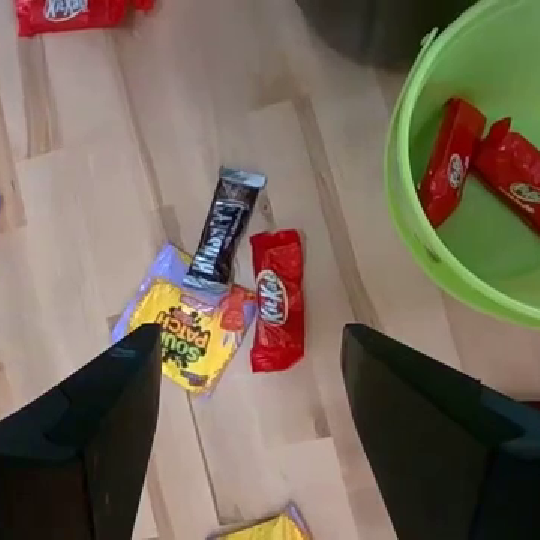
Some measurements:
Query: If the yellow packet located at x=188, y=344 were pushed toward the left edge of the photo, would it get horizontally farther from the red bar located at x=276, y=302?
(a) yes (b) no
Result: a
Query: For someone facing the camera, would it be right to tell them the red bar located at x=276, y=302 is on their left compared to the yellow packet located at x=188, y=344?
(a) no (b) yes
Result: b
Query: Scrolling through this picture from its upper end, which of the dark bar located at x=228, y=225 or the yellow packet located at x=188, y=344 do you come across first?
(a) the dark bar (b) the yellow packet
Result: a
